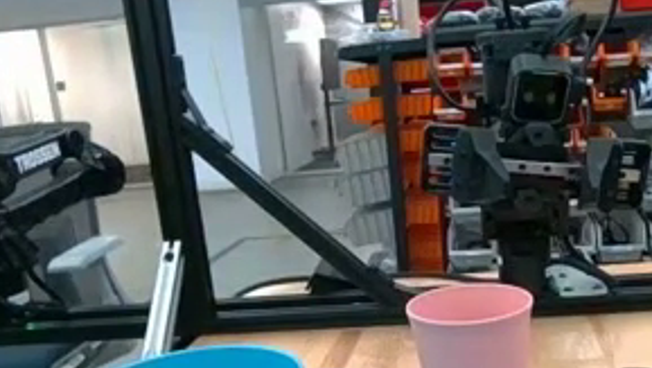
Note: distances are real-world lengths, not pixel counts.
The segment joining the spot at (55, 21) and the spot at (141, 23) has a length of 5051 mm.
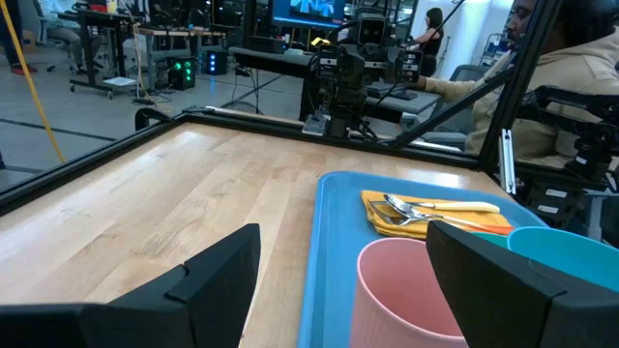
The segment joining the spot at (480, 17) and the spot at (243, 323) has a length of 4879 mm.
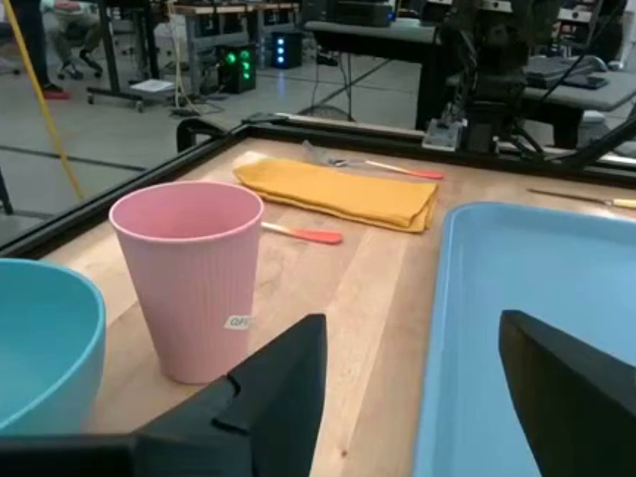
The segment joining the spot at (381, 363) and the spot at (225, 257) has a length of 133 mm.
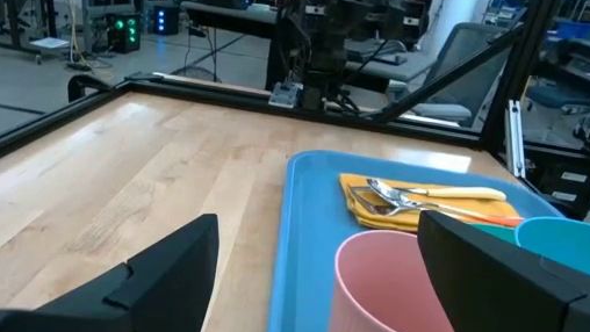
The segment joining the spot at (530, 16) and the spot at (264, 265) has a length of 627 mm.
